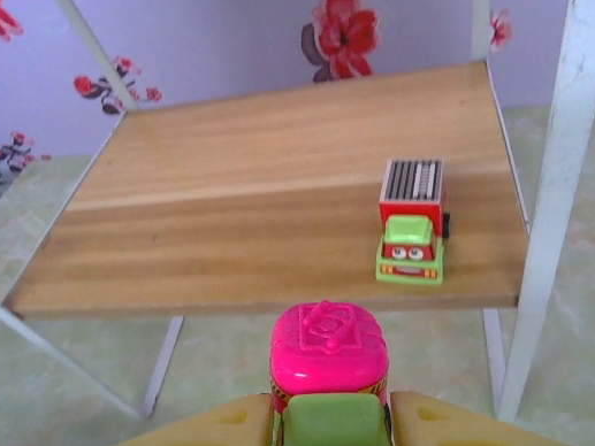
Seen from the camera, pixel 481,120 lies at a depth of 27.0 centimeters.
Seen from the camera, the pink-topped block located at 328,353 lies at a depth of 9.0 centimeters.
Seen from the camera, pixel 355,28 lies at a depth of 48.7 centimeters.
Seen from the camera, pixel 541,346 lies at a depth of 32.4 centimeters.
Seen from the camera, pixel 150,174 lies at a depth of 32.2 centimeters.
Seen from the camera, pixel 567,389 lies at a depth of 29.9 centimeters.
